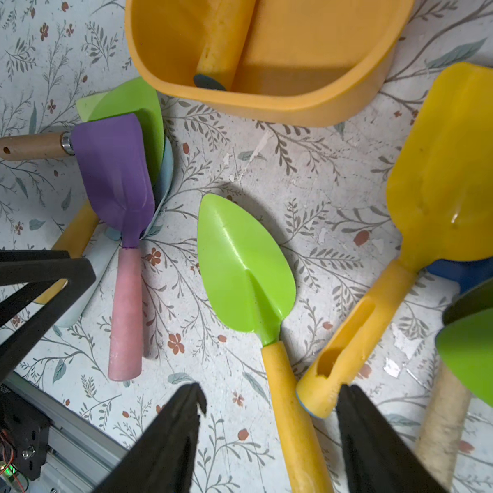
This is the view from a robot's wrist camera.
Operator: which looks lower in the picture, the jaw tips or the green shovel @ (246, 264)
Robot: the jaw tips
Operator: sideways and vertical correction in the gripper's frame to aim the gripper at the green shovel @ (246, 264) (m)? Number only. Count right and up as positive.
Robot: -0.021, -0.022
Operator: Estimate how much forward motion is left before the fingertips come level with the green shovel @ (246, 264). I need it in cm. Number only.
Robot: 12.0
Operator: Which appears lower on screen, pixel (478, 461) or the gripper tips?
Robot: pixel (478, 461)
